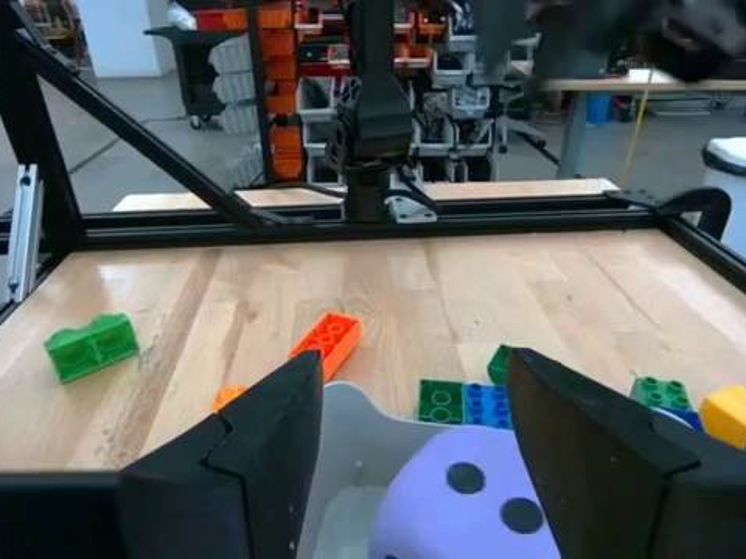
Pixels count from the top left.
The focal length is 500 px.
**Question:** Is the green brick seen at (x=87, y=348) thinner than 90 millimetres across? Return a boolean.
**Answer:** True

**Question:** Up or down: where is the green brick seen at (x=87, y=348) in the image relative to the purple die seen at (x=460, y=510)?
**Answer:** Up.

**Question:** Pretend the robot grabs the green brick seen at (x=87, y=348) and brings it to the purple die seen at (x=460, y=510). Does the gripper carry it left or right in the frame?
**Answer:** Right.

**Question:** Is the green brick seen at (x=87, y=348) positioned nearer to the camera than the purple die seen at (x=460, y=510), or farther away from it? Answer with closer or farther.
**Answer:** Farther.

